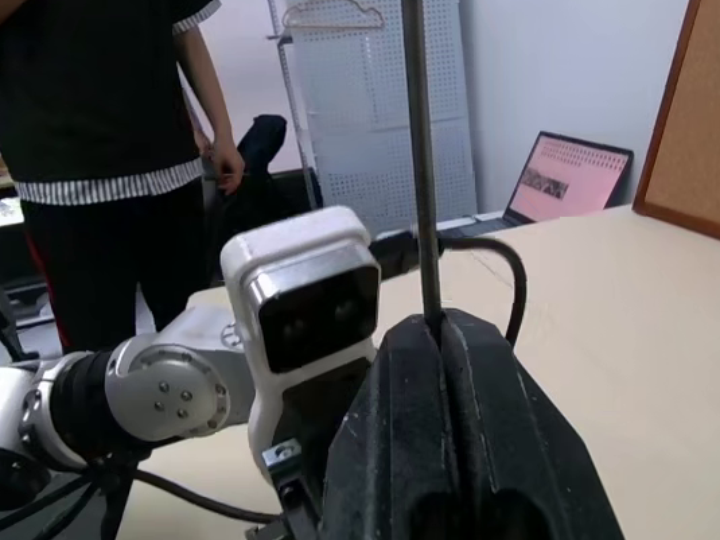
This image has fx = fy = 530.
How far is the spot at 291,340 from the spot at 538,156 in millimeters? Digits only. 1226
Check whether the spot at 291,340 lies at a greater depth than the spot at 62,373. No
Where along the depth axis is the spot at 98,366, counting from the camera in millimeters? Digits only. 274
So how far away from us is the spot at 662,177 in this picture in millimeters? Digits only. 776
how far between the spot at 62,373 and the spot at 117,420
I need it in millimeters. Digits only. 49
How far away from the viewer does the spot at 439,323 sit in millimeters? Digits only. 92
